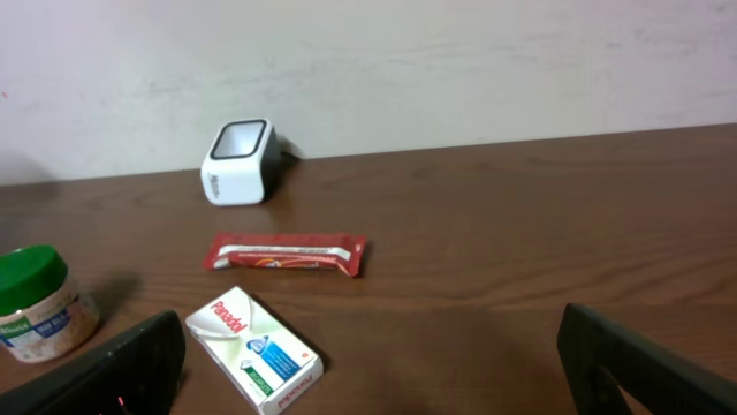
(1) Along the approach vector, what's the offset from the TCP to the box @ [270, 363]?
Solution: 121 mm
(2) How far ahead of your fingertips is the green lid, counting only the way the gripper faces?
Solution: 175 mm
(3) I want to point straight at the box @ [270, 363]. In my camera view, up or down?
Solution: Down
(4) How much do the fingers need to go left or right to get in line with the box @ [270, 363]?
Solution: Left by 68 mm
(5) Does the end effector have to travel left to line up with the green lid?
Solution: Yes
